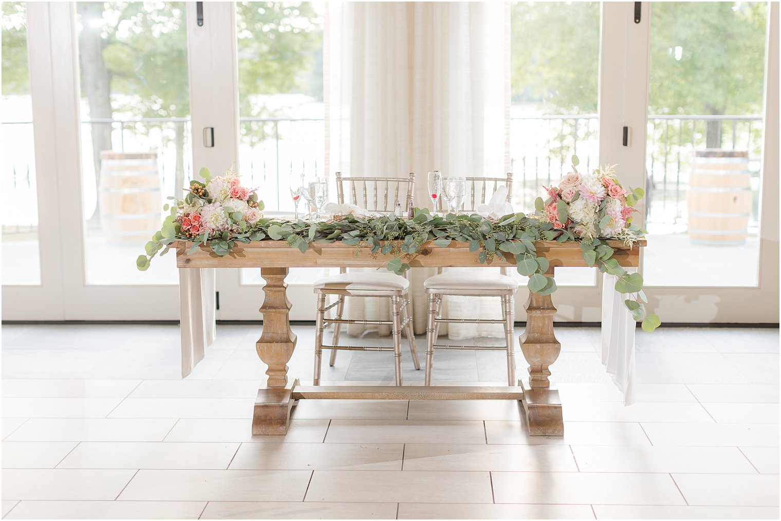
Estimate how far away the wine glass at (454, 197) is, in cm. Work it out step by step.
Opposite edges: (454, 176), (454, 213)
Real span ≈ 13.4 cm
Span in the image = 213 - 176 = 37 px
Focal length ≈ 750 px
Distance from the camera = focal length · real span / span in the image = 750 · 13.4 / 37 = 271.6 cm
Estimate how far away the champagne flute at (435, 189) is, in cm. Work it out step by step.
Opposite edges: (435, 170), (434, 213)
Real span ≈ 16.0 cm
Span in the image = √((435 - 434)² + (213 - 170)²) = 43 px
Distance from the camera = focal length · real span / span in the image = 750 · 16.0 / 43 = 279.1 cm
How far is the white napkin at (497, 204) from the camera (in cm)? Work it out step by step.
Opposite edges: (476, 211), (507, 199)
Real span ≈ 11.6 cm
Span in the image = √((507 - 476)² + (211 - 199)²) = 33 px
Distance from the camera = focal length · real span / span in the image = 750 · 11.6 / 33 = 263.6 cm
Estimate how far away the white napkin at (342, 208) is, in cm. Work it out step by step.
Opposite edges: (323, 210), (366, 210)
Real span ≈ 15.6 cm
Span in the image = 366 - 323 = 43 px
Distance from the camera = focal length · real span / span in the image = 750 · 15.6 / 43 = 272.1 cm
